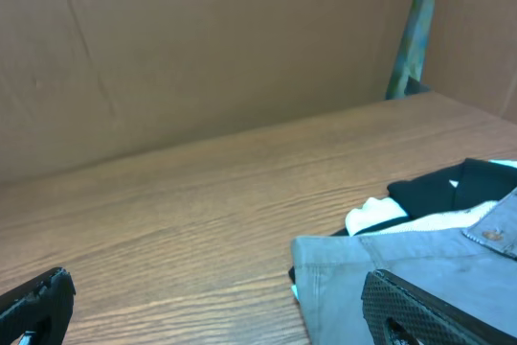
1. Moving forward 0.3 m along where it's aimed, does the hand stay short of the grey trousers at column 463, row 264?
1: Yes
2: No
2
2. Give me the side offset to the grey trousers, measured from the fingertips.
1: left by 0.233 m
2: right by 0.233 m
2
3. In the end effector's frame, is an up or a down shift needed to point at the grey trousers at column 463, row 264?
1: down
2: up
1
